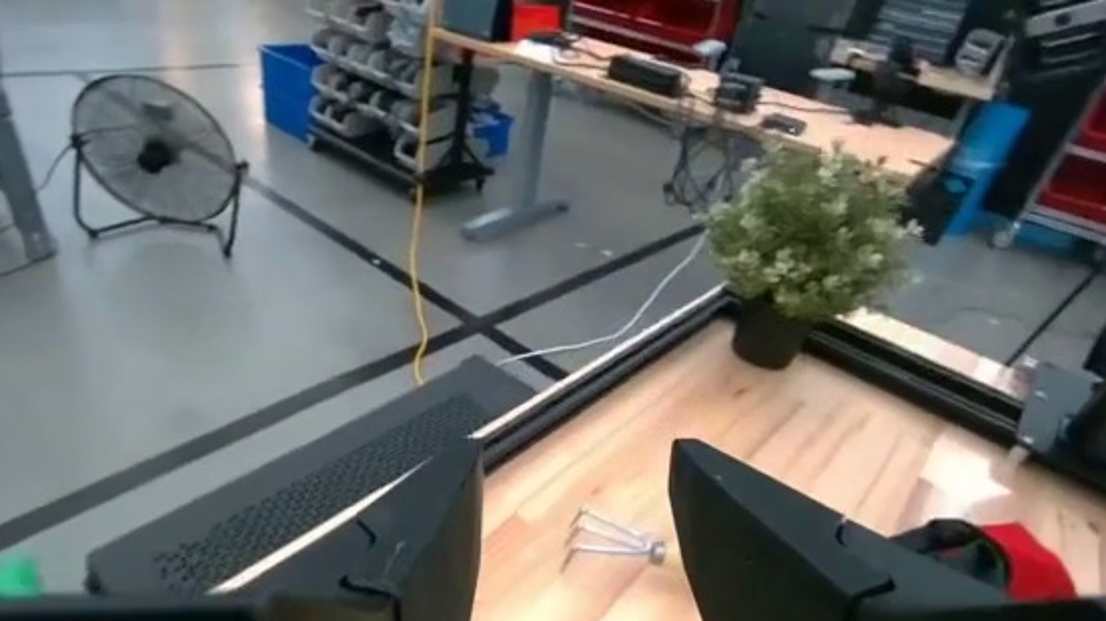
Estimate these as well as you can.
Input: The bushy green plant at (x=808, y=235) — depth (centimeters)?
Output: roughly 56.5 cm
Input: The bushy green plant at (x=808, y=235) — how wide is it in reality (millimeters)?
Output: roughly 161 mm
